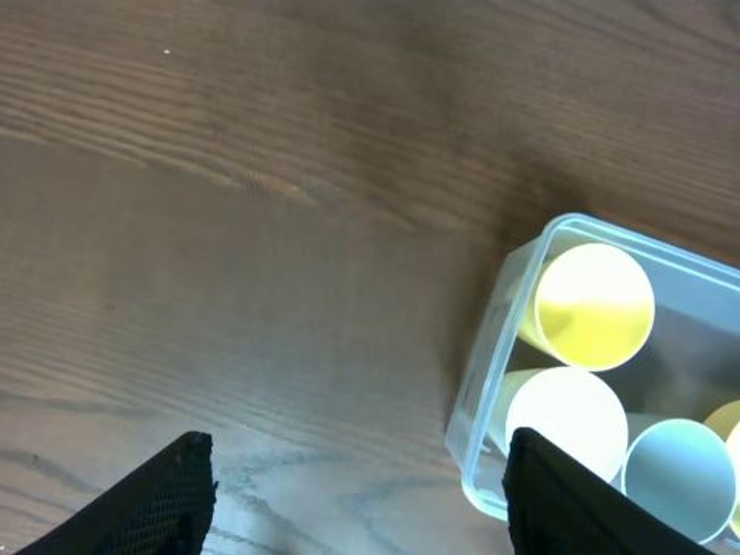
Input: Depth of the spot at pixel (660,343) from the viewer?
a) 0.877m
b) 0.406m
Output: b
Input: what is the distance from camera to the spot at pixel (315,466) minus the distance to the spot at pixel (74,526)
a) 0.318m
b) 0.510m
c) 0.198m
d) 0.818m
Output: a
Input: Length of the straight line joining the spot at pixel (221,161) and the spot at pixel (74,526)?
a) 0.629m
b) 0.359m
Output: b
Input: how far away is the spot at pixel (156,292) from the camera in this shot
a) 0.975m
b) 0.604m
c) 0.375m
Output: c
